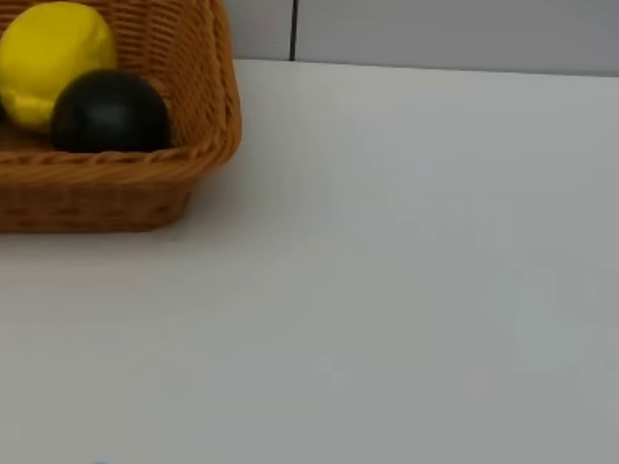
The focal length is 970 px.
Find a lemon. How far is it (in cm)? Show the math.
Location: (58, 41)
Opposite edges: (2, 101), (98, 12)
Size in the image = sqrt((98 - 2)**2 + (101 - 12)**2) = 131 px
Real size ~ 7.4 cm
Depth = focal length * real size / size in the image = 970 * 7.4 / 131 = 54.8 cm
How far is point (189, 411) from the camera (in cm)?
47.1
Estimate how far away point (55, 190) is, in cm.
50.0
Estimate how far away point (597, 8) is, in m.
0.661
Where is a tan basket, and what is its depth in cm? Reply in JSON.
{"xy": [15, 186], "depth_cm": 47.8}
